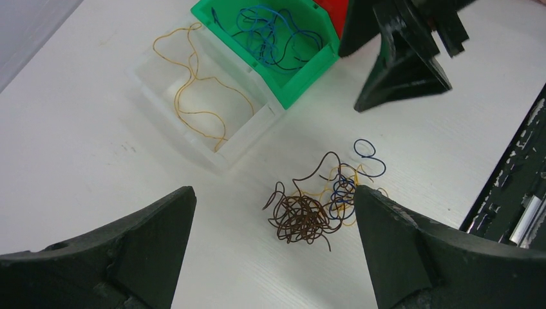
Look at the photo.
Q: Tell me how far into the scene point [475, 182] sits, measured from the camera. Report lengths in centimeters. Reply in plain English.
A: The distance between the lens and point [475, 182] is 37.7 centimeters.
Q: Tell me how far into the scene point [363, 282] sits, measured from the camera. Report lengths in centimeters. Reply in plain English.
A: The distance between the lens and point [363, 282] is 36.3 centimeters.
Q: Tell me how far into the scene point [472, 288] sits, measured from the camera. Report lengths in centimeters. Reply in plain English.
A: The distance between the lens and point [472, 288] is 5.9 centimeters.
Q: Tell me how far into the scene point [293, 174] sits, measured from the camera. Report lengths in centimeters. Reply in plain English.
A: The distance between the lens and point [293, 174] is 39.7 centimeters.
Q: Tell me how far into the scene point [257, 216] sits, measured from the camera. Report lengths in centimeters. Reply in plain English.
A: The distance between the lens and point [257, 216] is 38.9 centimeters.
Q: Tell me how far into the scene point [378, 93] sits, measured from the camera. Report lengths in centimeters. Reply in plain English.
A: The distance between the lens and point [378, 93] is 23.8 centimeters.
